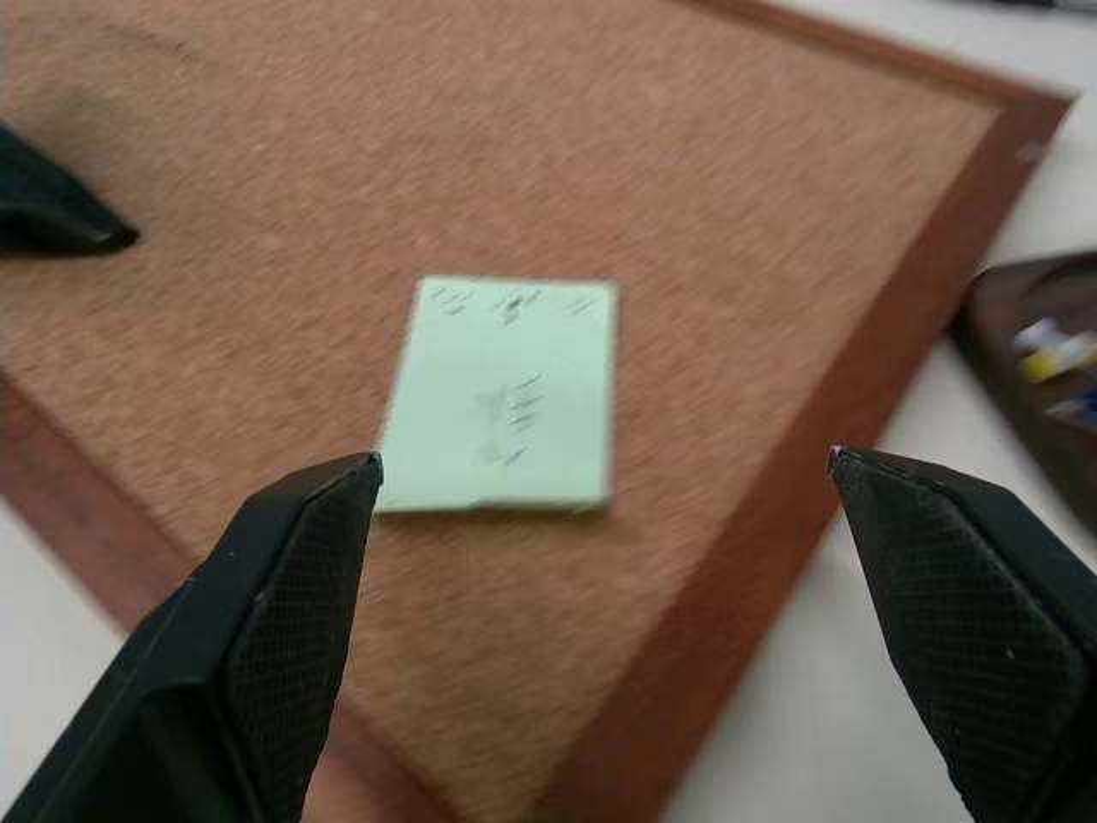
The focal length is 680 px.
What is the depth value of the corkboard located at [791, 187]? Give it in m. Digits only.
0.196
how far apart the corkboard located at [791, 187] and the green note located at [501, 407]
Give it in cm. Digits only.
11.3
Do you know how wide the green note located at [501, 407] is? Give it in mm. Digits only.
50
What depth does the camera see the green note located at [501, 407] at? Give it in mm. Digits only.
153
